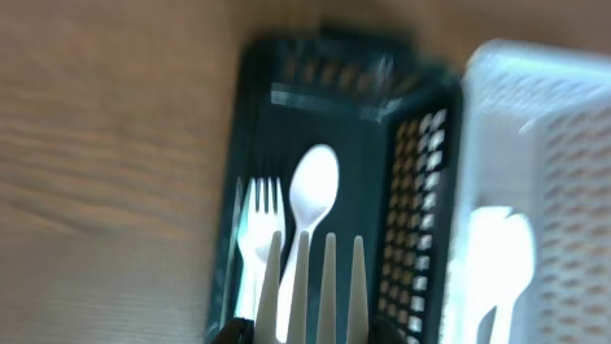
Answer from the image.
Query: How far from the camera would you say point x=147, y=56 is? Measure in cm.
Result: roughly 29.3 centimetres
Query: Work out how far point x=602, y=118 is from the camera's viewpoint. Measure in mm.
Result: roughly 282 millimetres
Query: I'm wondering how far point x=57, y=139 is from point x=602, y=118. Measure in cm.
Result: roughly 36.3 centimetres
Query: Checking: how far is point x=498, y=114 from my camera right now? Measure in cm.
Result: roughly 33.7 centimetres
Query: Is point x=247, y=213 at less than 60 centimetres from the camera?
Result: yes
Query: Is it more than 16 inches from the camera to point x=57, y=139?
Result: no
